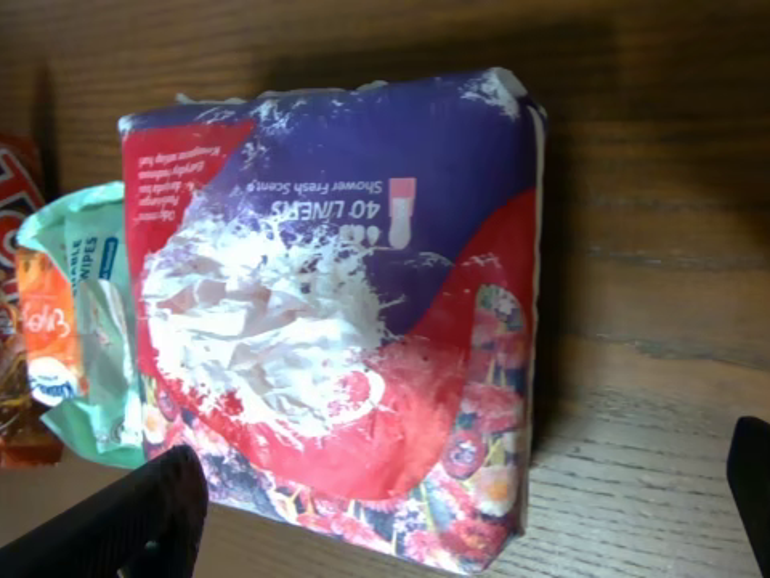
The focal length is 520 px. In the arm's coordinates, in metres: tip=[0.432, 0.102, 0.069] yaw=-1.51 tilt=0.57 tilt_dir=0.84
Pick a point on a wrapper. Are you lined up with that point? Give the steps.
Wrapper: at (332, 207)
Where the gripper would land: (500, 433)
Error right in the image ≈ -0.039 m
Error up in the image ≈ 0.052 m
Image right, in the arm's axes = (cos(yaw), sin(yaw)) = (cos(-1.51), sin(-1.51)) = (0.061, -0.998)
Image up, in the arm's axes = (-sin(yaw), cos(yaw)) = (0.998, 0.061)
Move = error right × image right + error up × image up = -0.039 × (0.061, -0.998) + 0.052 × (0.998, 0.061) = (0.050, 0.042) m
New position = tip + move = (0.432, 0.102) + (0.050, 0.042) = (0.482, 0.144) m
Distance to move = √(0.050² + 0.042²) = 0.065 m
Lined up (within 0.02 m)? 0.065 ≥ 0.02, so no
